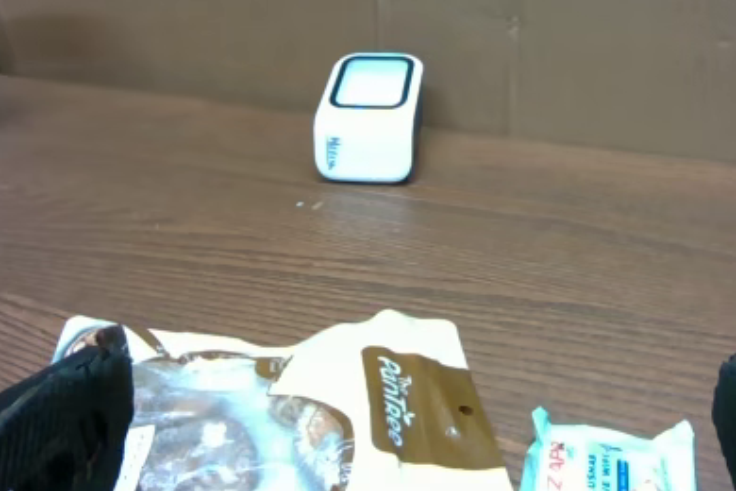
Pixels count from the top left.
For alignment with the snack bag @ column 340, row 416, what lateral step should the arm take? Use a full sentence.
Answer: The horizontal offset in the image from the tool tip to the snack bag @ column 340, row 416 is 4.0 cm left.
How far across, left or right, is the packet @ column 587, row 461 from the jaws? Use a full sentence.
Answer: The lateral offset of the packet @ column 587, row 461 from the gripper fingertips is 6.9 cm right.
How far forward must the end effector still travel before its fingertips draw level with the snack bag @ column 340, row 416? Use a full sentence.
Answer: Projected onto the approach axis, the distance from the fingertips to the snack bag @ column 340, row 416 comes to 13.6 cm.
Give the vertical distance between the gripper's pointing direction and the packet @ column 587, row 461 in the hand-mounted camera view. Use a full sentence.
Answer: Aligning the fingers with the packet @ column 587, row 461, as seen in the wrist camera, takes a vertical move of 15.6 cm down.
